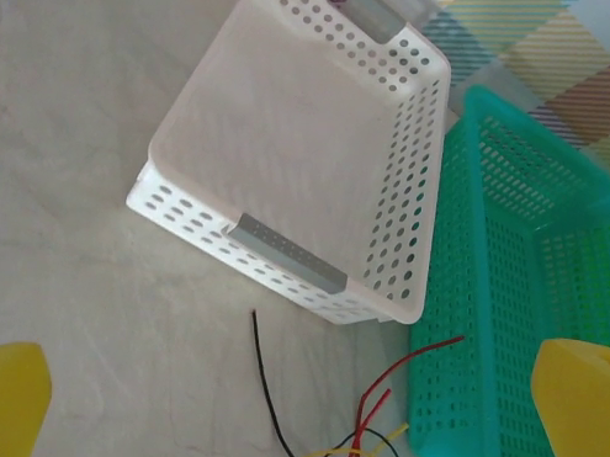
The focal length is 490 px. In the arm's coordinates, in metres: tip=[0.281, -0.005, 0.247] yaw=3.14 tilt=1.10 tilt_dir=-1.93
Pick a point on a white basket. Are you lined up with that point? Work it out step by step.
White basket: at (306, 145)
Spot straight below the gripper: (49, 431)
Error right in the picture: about 0.163 m
Error up in the picture: about 0.237 m
Picture right, in the arm's axes = (cos(yaw), sin(yaw)) = (cos(3.14), sin(3.14)) = (-1.000, 0.002)
Picture up, in the arm's axes = (-sin(yaw), cos(yaw)) = (-0.002, -1.000)
Move = error right * picture right + error up * picture up = 0.163 * (-1.000, 0.002) + 0.237 * (-0.002, -1.000) = (-0.163, -0.237) m
New position = tip + move = (0.281, -0.005) + (-0.163, -0.237) = (0.118, -0.242) m
Distance to move = sqrt((-0.163)^2 + (-0.237)^2) = 0.288 m
Lined up (within 0.02 m)? 0.288 >= 0.02, so no
